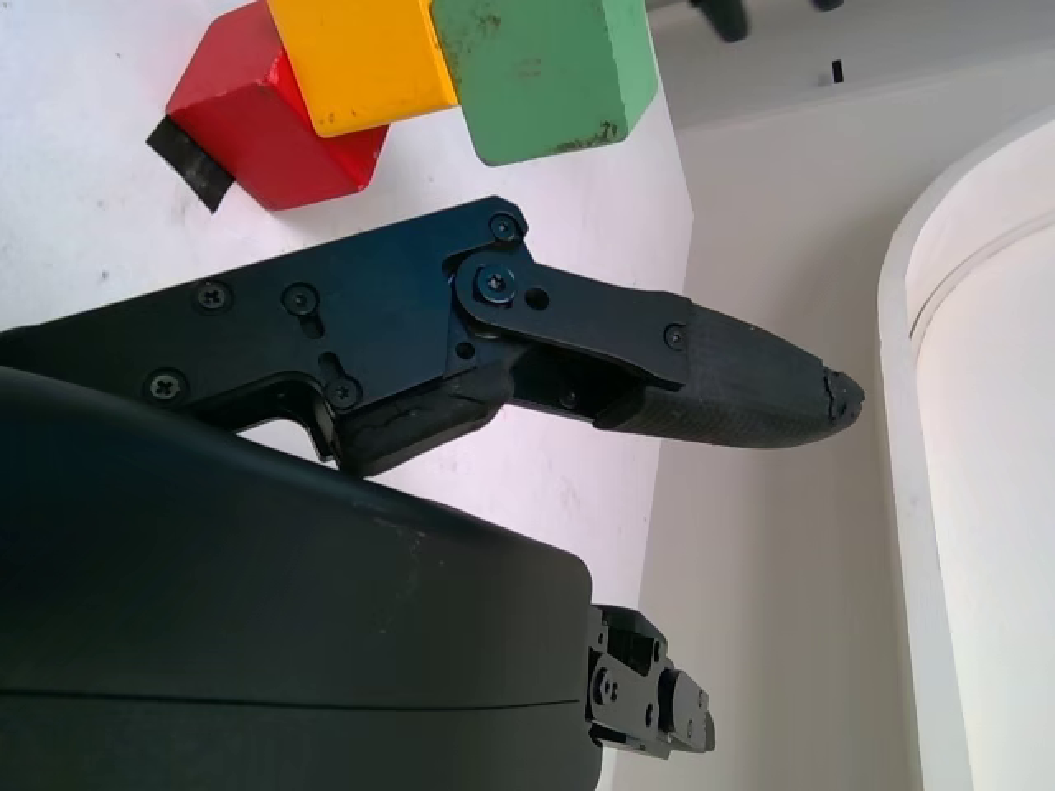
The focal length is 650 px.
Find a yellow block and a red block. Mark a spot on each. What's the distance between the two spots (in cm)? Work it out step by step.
Yellow block: pixel (368, 61), depth ~ 19.0 cm
Red block: pixel (236, 99), depth ~ 20.0 cm
Gap across the image ~ 4.4 cm
Depth gap = 20.0 - 19.0 = 1.0 cm
Distance = sqrt(gap across the image**2 + depth gap**2) = sqrt(4.4**2 + 1.0**2) = 4.5 cm
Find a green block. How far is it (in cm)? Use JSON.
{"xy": [554, 74], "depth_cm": 18.3}
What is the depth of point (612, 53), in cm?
17.6
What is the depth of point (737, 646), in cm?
61.8
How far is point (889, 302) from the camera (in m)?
0.628
